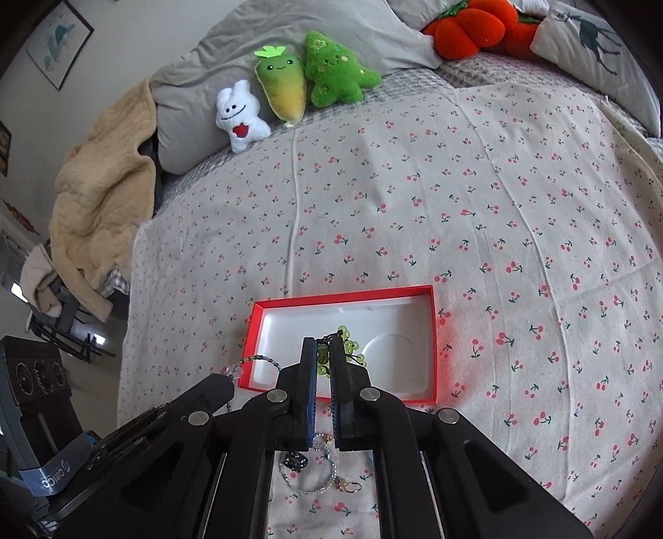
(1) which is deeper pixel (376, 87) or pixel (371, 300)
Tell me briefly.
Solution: That's pixel (376, 87).
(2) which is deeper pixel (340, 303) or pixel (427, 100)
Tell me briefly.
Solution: That's pixel (427, 100).
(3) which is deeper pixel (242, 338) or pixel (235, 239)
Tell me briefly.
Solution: That's pixel (235, 239).
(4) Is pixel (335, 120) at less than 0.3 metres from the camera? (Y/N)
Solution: N.
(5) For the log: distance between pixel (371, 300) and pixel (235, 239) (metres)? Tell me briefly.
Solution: Best guess: 0.29 metres.
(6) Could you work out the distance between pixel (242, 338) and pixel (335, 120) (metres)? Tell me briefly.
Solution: I get 0.39 metres.
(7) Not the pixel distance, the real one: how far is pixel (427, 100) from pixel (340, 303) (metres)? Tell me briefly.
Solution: I get 0.38 metres.
